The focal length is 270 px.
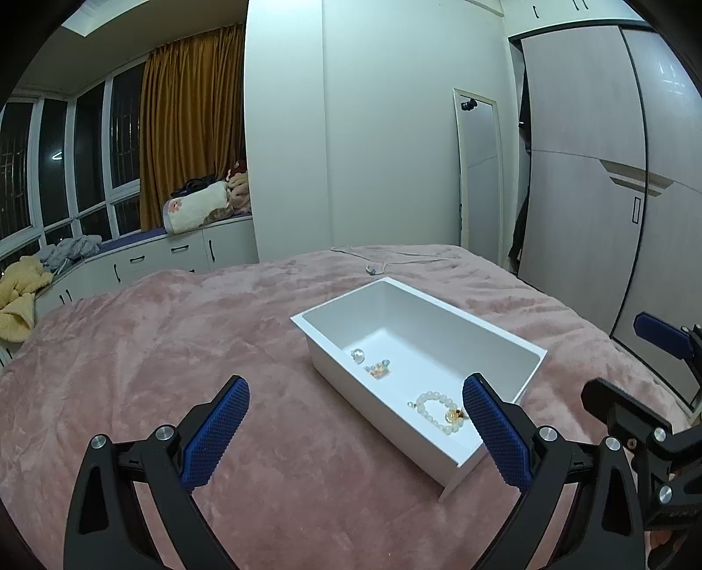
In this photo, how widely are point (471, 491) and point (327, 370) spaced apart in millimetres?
242

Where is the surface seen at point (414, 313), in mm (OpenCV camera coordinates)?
(96, 18, 412)

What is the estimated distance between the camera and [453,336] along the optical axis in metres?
0.359

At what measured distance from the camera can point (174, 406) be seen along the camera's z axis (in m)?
0.301

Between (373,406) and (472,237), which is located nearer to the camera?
(373,406)

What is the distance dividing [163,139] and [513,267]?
2890 mm

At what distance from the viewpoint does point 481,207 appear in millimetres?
1541

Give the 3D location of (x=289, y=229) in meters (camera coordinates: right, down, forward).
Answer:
(-0.315, -0.364, 1.277)

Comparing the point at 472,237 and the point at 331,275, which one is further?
the point at 472,237

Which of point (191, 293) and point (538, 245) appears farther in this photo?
point (538, 245)

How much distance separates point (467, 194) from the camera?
1466mm

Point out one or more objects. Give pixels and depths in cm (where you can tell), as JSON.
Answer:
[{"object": "pink bedspread", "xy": [153, 351], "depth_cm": 40.2}, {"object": "leaning mirror", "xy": [478, 176]}, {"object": "pastel bead bracelet", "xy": [378, 369]}, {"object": "thin necklace", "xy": [386, 260]}, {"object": "white rectangular box", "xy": [496, 338], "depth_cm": 30.0}, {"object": "pearl bracelet", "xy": [434, 410]}]

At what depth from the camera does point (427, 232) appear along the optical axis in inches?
61.06

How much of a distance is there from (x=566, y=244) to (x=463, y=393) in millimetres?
1791

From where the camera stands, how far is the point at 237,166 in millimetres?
1486

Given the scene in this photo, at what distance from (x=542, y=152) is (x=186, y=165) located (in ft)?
8.462

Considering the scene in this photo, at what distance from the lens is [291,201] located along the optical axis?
1.219 m

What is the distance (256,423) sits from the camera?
30.8cm
